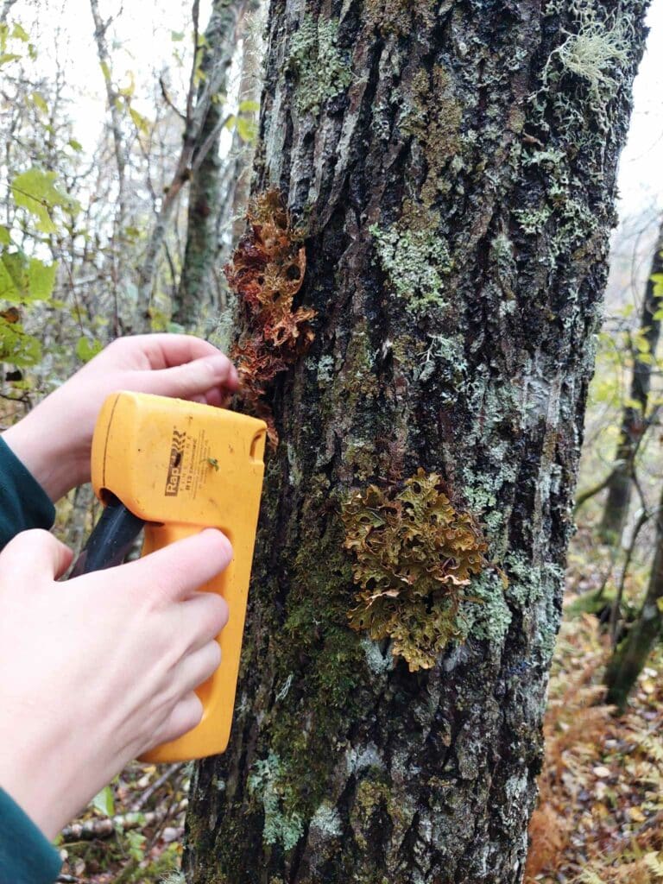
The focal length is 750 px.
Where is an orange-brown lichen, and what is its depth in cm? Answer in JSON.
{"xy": [268, 301], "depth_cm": 43.5}
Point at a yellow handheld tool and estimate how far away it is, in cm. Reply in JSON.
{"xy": [178, 504], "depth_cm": 39.7}
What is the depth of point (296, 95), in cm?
44.4
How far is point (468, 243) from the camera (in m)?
0.40
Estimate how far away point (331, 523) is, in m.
0.43
